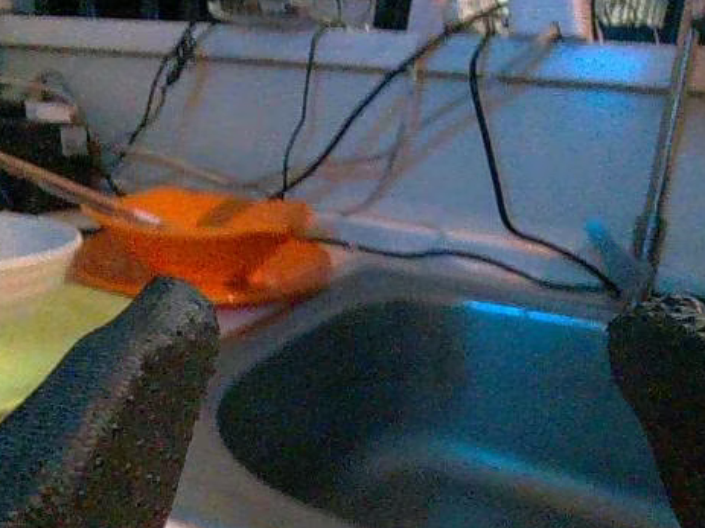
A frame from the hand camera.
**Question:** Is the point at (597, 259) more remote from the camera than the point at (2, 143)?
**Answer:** No

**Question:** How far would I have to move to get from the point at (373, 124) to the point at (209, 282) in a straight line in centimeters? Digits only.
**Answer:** 25.2

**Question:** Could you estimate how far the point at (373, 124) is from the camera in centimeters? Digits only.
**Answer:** 63.8

